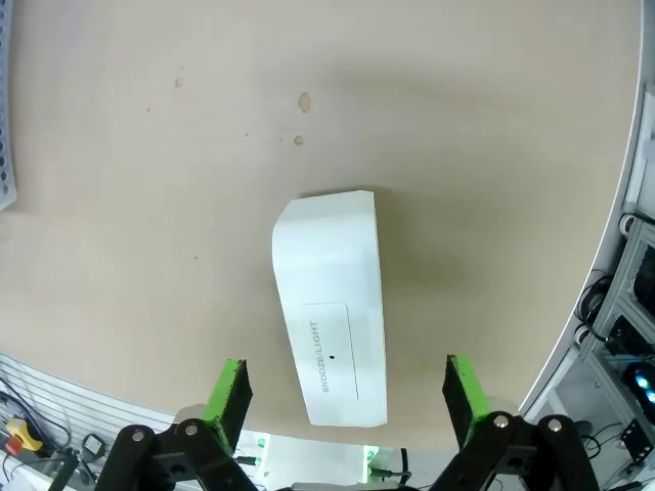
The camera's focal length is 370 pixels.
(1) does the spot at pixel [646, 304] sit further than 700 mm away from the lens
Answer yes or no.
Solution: Yes
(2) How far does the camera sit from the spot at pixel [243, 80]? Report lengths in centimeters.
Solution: 19.3 cm
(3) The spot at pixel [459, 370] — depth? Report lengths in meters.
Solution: 0.119 m
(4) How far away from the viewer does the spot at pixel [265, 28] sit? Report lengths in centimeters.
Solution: 17.9 cm
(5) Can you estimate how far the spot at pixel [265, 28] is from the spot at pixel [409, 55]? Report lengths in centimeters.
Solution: 8.2 cm
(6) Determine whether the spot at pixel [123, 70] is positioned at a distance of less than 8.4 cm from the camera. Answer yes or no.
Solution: No
